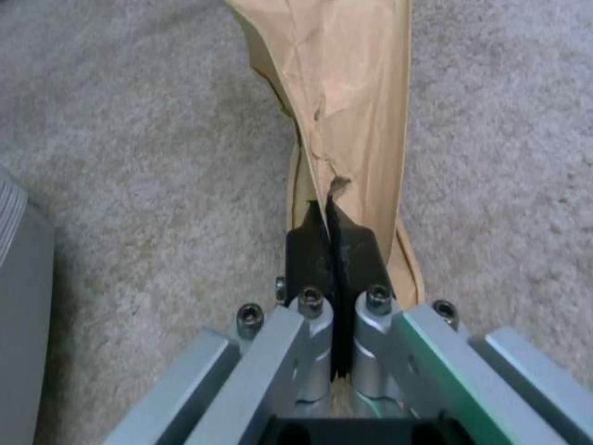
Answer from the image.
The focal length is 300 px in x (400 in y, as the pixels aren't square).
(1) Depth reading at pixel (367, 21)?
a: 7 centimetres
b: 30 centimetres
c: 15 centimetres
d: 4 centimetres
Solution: c
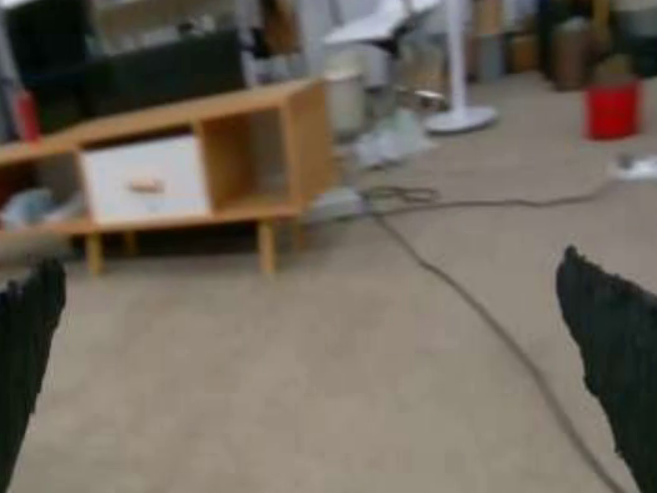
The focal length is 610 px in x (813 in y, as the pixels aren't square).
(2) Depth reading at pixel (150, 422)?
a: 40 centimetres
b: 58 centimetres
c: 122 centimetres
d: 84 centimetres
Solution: c
